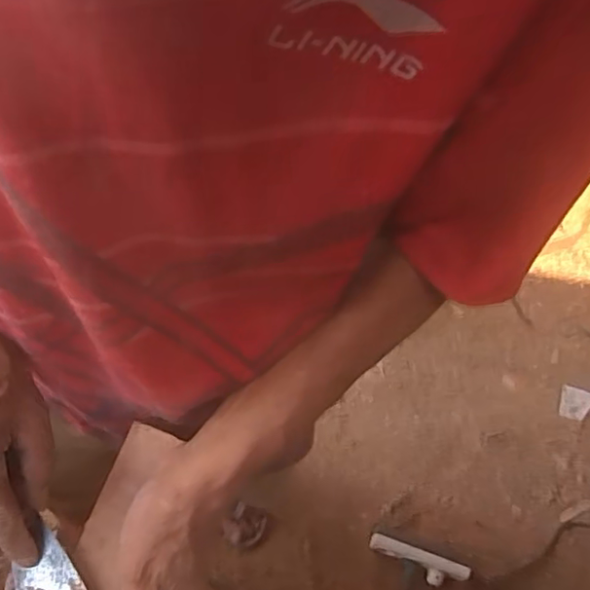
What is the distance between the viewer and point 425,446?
1279mm

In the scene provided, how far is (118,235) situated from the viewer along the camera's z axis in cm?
24.9

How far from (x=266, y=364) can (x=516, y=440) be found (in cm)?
108.7

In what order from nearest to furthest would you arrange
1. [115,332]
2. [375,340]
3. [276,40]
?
[276,40], [115,332], [375,340]

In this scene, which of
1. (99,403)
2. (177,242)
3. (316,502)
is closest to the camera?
(177,242)

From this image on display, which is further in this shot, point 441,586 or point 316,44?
point 441,586

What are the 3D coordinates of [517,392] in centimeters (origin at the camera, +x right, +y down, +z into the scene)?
(49.0, 22.7, 135.2)

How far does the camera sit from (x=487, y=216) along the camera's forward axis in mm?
300

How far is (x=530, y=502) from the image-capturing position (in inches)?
48.93

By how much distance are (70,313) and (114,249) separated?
0.266 feet

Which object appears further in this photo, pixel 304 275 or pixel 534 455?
pixel 534 455

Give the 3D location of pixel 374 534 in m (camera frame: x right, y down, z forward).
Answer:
(0.159, 0.493, 1.171)

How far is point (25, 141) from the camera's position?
0.204 meters

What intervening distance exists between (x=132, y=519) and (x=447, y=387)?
1096mm

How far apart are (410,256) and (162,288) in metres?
0.143

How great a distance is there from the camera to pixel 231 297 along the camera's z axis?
31.5 cm

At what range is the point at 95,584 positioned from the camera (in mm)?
356

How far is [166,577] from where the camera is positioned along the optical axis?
32.6 centimetres

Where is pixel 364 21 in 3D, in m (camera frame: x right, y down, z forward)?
(0.019, -0.080, 0.187)

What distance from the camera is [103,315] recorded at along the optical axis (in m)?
0.287

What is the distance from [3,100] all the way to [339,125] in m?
0.114

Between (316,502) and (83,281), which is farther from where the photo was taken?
(316,502)

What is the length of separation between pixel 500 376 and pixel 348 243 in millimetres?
1194
